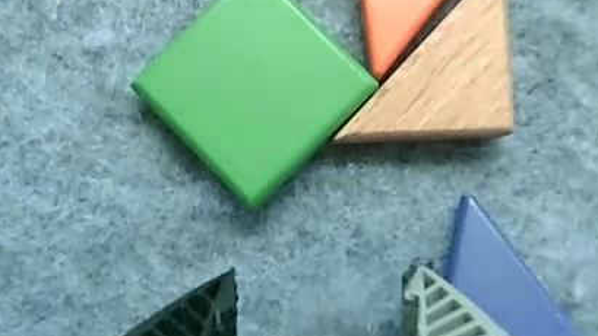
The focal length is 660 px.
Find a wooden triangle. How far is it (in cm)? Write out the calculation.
Pixel: (452, 79)
Edge pixels: (417, 48), (507, 132)
Apparent size = √((507 - 417)² + (132 - 48)²) = 123 px
Real size ≈ 2.4 cm
Depth = focal length · real size / apparent size = 660 · 2.4 / 123 = 12.9 cm
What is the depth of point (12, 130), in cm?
13.8
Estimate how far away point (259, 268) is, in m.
0.13
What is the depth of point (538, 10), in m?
0.14
